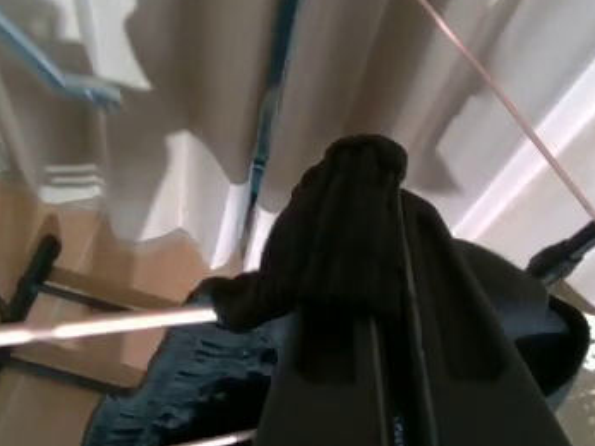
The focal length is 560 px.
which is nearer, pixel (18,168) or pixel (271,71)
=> Pixel (271,71)
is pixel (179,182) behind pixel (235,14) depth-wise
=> Yes
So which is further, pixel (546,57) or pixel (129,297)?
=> Pixel (129,297)
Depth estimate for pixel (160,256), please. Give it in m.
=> Roughly 1.31 m
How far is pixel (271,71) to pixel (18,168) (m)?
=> Roughly 0.82 m
